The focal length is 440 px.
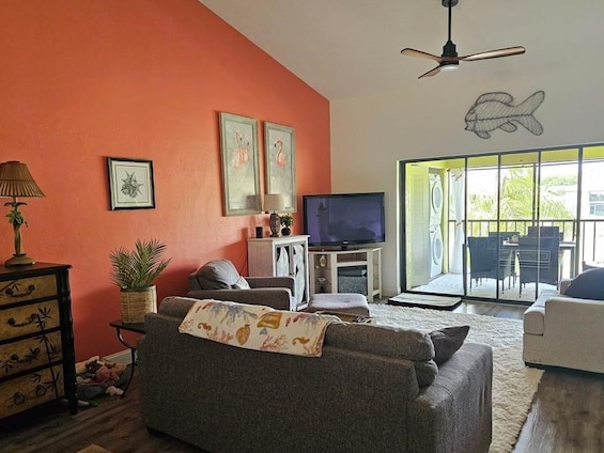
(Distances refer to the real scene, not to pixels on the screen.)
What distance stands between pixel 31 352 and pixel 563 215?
5.51m

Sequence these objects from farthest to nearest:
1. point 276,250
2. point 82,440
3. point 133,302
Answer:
point 276,250 → point 133,302 → point 82,440

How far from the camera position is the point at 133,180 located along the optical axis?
12.7ft

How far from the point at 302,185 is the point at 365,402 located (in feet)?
14.7

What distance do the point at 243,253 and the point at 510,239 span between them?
3384 mm

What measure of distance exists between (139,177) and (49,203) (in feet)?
2.68

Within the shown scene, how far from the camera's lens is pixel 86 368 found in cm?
342

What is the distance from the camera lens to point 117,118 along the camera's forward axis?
148 inches

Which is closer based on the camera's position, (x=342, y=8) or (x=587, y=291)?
(x=587, y=291)

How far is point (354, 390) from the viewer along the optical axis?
178cm

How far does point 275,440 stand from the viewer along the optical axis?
201 centimetres

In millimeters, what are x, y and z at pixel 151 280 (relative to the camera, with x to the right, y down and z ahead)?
(-1136, 408, 3318)

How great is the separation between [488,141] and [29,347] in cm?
518

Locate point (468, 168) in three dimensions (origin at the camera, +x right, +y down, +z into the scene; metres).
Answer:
(2.18, -0.76, 5.84)

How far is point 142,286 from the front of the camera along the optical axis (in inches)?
127

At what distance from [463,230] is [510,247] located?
0.67 meters

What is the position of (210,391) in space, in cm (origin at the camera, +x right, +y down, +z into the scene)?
(-46, 83, 220)

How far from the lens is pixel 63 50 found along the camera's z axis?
3.39 meters

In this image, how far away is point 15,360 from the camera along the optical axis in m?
2.59

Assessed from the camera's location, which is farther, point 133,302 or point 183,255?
point 183,255

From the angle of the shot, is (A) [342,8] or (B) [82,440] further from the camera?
(A) [342,8]

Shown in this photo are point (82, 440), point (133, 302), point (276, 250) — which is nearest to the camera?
point (82, 440)

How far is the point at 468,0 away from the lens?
158 inches
